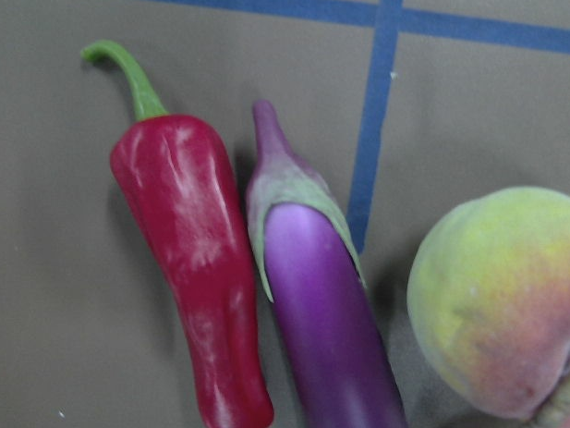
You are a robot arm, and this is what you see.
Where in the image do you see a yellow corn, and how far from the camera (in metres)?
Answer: I don't see a yellow corn.
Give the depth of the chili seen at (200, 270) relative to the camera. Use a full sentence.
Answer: Along the camera's viewing axis, the chili seen at (200, 270) is 0.154 m out.
